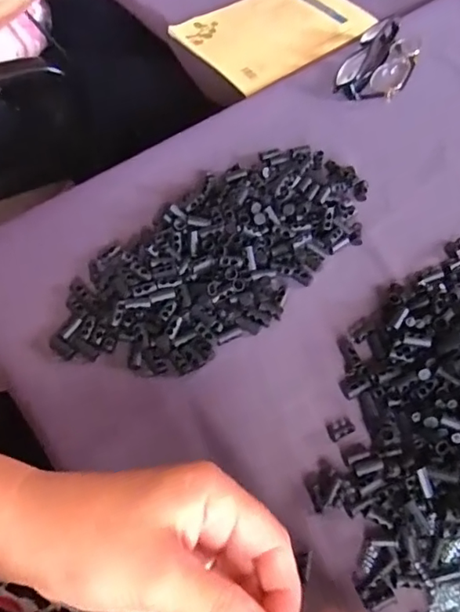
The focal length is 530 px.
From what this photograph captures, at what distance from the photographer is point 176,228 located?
0.407 meters

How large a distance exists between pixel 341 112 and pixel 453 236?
174 mm

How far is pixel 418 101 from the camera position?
1.751 ft

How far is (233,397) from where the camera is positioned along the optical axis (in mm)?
359

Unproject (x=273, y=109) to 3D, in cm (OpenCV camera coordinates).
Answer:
(4.2, -19.3, 51.5)

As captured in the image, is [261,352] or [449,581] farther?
[261,352]

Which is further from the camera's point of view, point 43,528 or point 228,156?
point 228,156

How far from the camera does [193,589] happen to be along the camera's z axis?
217 mm

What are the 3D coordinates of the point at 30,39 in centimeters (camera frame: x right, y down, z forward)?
(-26.8, -35.8, 69.3)

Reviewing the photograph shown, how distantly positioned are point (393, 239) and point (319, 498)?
223 mm

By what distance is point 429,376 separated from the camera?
35.3 cm

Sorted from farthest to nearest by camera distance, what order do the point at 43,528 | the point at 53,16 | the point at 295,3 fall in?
the point at 53,16 > the point at 295,3 > the point at 43,528

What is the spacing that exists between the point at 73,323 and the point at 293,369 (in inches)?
6.18

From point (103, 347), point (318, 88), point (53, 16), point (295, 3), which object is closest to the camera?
point (103, 347)

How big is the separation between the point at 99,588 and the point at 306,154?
0.376 meters

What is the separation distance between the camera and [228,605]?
0.223 metres

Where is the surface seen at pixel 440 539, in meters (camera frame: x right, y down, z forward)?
(0.119, 0.133, 0.311)

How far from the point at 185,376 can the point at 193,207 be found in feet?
0.448

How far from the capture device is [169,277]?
0.386 metres

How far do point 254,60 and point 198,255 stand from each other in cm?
30.1

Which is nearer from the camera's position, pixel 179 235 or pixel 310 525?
pixel 310 525

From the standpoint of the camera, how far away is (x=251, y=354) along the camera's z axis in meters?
0.373

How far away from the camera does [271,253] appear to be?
404 mm
